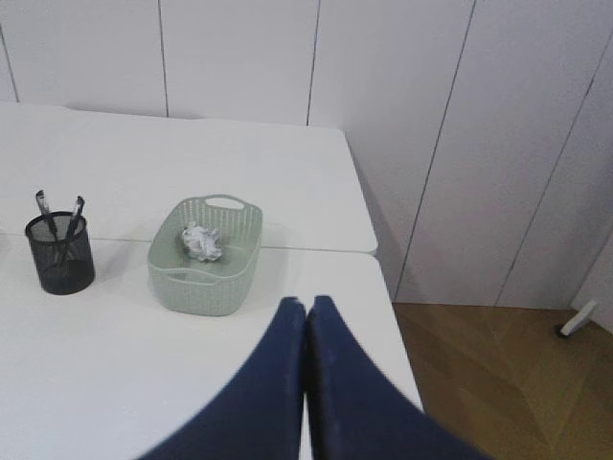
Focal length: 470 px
### Guess how far the spot at <521, 130> is from the lens. Give it in metres.
It's 1.41 m away.

### Which is more close to camera, the wooden floor near <498, 384> or the spot at <233, 268>?
That would be the spot at <233, 268>.

### The spot at <451, 15> vs the spot at <521, 415>, which is nearer the lens?
The spot at <451, 15>.

### What distance is the spot at <435, 284> from the camera at, in metres?
Approximately 1.75 m.

### If I'm looking through this camera, how far away is the spot at <7, 195>, in metres?
0.94 m, roughly.

### So how far is the wooden floor near <498, 384> from the spot at <7, 195>, in metres?
My estimate is 1.45 m.

### Estimate the real-world distance between the spot at <233, 268> and the spot at <266, 195>. Give it in metres.
About 0.25 m.

